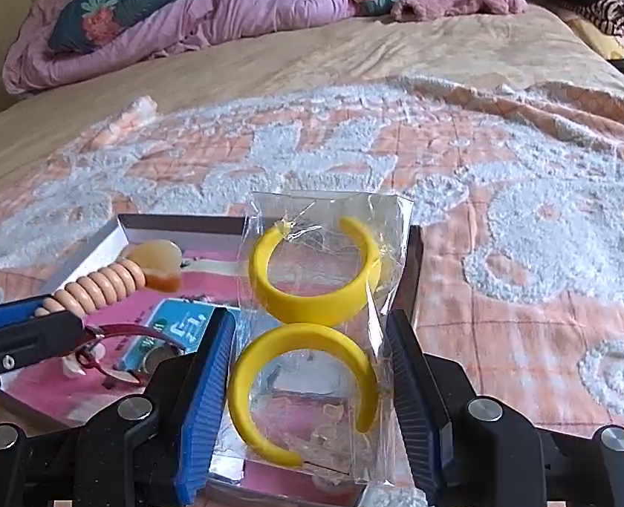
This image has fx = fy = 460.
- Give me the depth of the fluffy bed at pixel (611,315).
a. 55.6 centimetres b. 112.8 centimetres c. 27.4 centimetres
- c. 27.4 centimetres
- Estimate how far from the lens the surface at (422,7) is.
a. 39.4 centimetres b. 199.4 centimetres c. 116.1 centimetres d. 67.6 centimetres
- c. 116.1 centimetres
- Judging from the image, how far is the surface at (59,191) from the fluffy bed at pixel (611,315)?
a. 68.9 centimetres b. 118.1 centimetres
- a. 68.9 centimetres
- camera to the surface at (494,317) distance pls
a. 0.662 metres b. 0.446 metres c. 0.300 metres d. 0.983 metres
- c. 0.300 metres
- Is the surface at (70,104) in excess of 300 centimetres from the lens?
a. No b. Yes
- a. No
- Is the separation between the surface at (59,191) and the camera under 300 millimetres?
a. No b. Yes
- a. No
